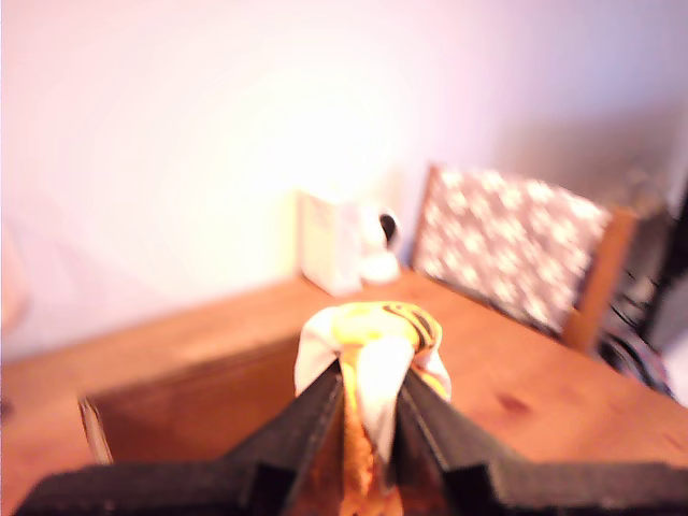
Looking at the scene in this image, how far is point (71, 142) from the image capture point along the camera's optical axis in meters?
0.525

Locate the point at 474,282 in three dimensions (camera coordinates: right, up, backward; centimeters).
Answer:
(19.8, -3.1, -75.6)

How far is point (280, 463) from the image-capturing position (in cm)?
7.5

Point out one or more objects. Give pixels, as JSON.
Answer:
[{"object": "footbag", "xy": [371, 349]}]

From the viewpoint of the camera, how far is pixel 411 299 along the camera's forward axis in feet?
2.432

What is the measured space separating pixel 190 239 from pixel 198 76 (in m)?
0.202

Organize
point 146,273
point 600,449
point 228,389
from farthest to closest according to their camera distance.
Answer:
1. point 146,273
2. point 600,449
3. point 228,389

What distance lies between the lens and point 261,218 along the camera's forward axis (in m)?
0.690

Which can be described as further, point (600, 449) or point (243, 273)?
point (243, 273)

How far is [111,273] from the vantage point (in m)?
0.597

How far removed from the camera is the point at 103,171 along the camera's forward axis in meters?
0.553

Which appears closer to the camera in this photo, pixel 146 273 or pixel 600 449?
pixel 600 449

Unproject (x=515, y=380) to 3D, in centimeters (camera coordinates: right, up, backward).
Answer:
(19.5, -13.7, -56.3)

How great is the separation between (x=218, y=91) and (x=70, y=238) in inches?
9.62

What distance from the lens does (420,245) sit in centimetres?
82.9

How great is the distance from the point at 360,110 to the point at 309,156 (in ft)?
0.352

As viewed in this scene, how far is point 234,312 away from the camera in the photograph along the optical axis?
69.4 centimetres

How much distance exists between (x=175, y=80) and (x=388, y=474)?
565mm
